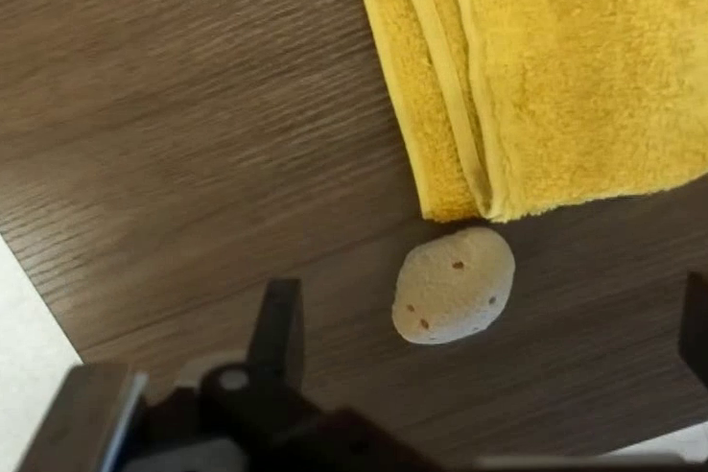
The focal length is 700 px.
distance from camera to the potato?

Roughly 0.288 meters from the viewpoint.

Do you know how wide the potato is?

My estimate is 0.055 meters.

